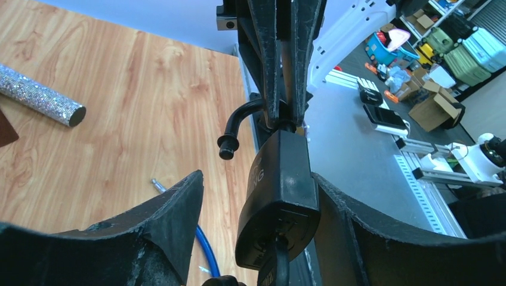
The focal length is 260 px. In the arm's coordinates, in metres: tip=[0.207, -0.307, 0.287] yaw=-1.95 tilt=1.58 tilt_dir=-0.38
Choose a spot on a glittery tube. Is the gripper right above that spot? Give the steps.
Glittery tube: at (19, 87)
Spot straight below the gripper: (255, 175)
Gap right in the image ~ -0.281 m
Gap up in the image ~ 0.221 m
Image right, in the arm's axes = (cos(yaw), sin(yaw)) = (cos(-1.95), sin(-1.95)) = (-0.370, -0.929)
Image up, in the arm's axes = (-sin(yaw), cos(yaw)) = (0.929, -0.370)
Move = gap right * image right + gap up * image up = -0.281 * (-0.370, -0.929) + 0.221 * (0.929, -0.370) = (0.309, 0.179) m
New position = tip + move = (0.207, -0.307) + (0.309, 0.179) = (0.516, -0.128) m
Distance to move = sqrt(0.309**2 + 0.179**2) = 0.357 m
Lined up (within 0.02 m)? 0.357 >= 0.02, so no
